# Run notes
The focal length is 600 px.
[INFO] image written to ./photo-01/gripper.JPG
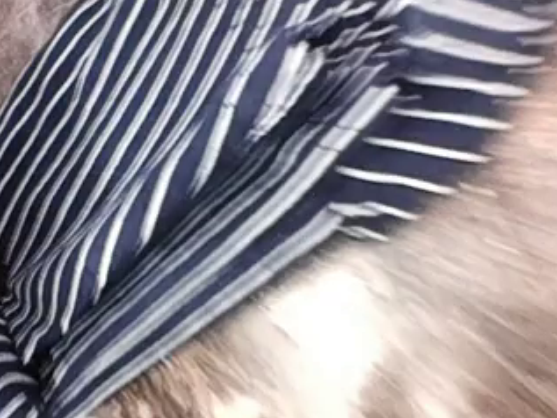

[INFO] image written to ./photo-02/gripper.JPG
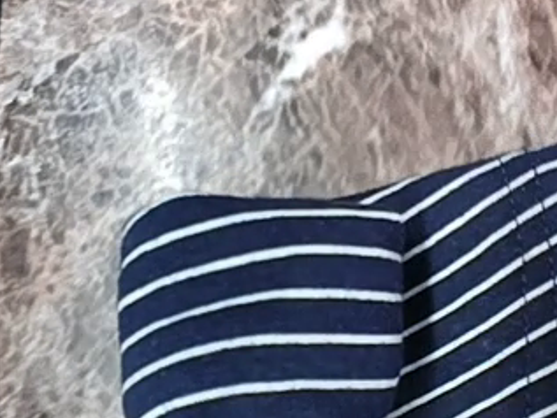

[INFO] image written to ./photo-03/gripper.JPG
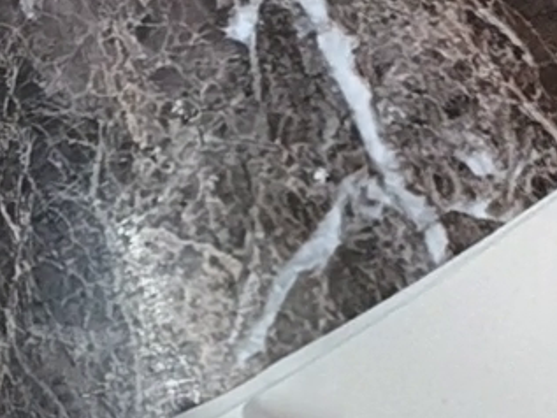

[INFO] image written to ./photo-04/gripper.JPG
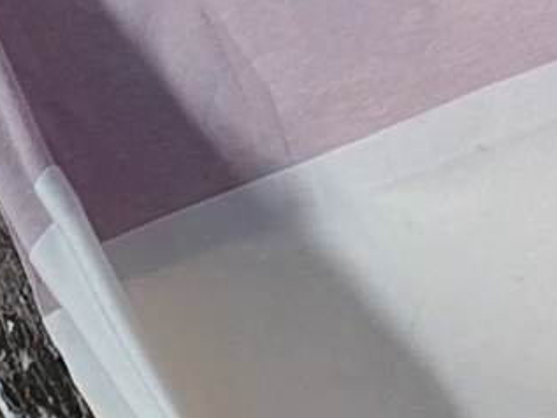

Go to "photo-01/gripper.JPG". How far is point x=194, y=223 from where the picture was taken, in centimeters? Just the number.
13.7
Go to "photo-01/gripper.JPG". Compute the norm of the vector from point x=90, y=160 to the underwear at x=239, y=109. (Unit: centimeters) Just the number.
5.1
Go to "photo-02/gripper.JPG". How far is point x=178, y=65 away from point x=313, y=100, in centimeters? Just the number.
3.3
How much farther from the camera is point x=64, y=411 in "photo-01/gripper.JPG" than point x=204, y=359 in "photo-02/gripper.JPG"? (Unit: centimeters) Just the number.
7.8
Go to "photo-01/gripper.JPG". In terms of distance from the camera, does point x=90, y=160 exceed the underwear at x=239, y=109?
Yes.
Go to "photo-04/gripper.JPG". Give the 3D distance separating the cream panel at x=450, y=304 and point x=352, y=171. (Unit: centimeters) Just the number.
3.2
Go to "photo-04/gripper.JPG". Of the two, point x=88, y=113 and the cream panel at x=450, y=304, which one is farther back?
point x=88, y=113
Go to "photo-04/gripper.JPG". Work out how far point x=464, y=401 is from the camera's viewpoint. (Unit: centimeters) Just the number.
11.0
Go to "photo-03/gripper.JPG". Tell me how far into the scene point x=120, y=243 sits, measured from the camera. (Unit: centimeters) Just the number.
11.3
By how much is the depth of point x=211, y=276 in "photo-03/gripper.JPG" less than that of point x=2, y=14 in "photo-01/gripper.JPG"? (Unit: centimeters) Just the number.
8.7
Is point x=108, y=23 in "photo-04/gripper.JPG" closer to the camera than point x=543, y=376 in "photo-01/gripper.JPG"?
No.
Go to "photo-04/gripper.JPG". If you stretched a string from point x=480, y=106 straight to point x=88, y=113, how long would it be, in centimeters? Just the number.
8.6
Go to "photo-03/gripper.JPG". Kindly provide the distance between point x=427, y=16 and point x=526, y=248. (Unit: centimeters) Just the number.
4.5
